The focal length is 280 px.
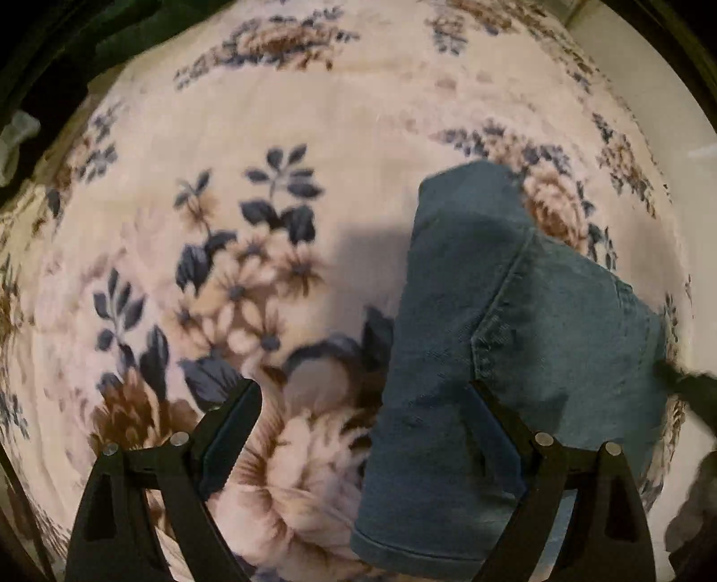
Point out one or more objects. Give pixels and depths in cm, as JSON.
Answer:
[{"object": "cream blanket", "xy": [358, 134], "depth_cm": 19.1}]

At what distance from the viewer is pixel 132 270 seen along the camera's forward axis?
0.159 m

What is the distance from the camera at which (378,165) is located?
0.615ft

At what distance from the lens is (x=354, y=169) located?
0.185 meters

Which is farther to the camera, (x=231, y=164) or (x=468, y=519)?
(x=231, y=164)

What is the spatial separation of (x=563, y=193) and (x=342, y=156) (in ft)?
0.714

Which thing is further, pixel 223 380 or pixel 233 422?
pixel 223 380

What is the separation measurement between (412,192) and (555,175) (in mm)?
169

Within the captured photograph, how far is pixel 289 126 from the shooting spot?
0.613 ft

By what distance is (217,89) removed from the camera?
0.188 meters

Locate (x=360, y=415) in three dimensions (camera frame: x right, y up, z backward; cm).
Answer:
(0.0, -6.9, -16.2)

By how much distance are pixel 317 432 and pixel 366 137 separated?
0.216 m

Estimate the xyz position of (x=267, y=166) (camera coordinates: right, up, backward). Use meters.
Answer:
(-0.069, 0.103, -0.180)

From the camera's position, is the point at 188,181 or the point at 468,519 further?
the point at 188,181

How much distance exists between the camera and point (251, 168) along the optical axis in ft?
0.586

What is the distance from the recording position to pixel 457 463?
9.5 cm

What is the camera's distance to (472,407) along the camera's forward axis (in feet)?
0.317

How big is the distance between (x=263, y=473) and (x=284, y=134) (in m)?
0.249
